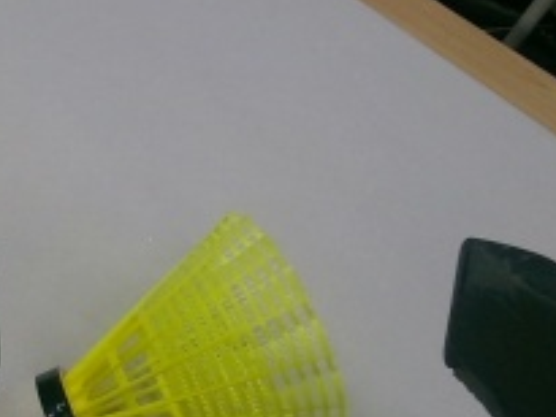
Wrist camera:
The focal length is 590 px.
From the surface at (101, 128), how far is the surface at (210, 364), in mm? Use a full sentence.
Between the surface at (101, 128) and the surface at (210, 364), the distance is 127 mm.
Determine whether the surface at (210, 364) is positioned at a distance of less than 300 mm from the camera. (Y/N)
Y
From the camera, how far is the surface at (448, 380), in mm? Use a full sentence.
The picture puts the surface at (448, 380) at a depth of 207 mm.
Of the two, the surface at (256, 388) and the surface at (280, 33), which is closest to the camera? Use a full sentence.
Of the two, the surface at (256, 388) and the surface at (280, 33), the one nearest the camera is the surface at (256, 388).
